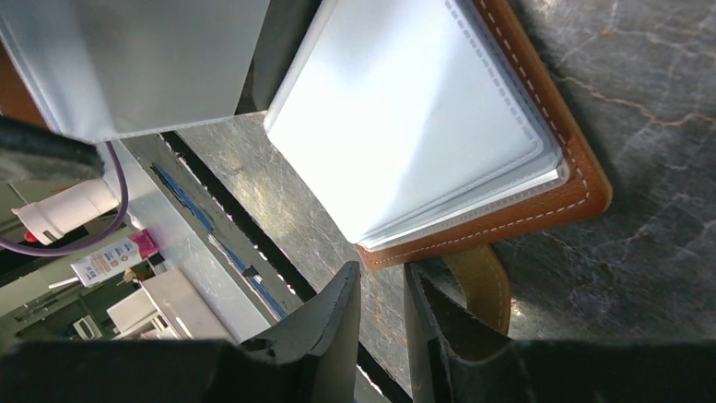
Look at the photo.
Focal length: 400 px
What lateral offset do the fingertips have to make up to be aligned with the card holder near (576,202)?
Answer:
Right 4.2 cm
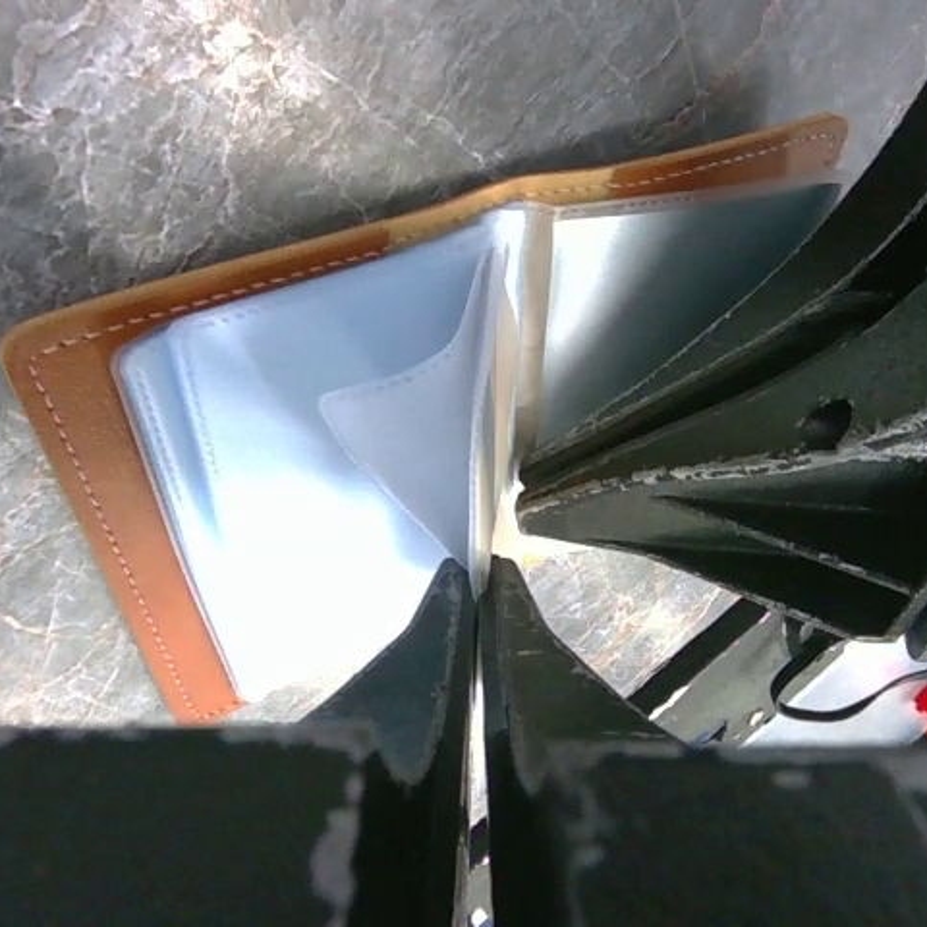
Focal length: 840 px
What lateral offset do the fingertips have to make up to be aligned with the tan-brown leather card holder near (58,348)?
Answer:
Left 5.9 cm
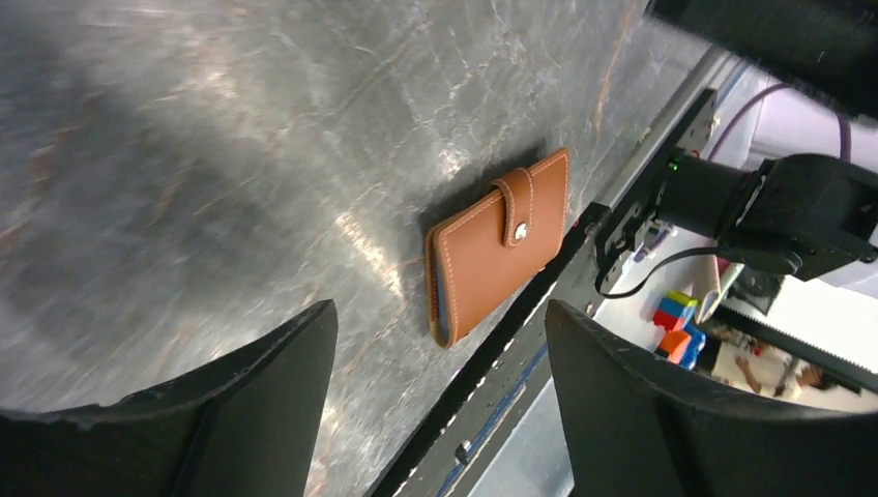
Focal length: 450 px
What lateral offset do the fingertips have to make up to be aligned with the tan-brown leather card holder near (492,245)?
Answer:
Right 2.5 cm
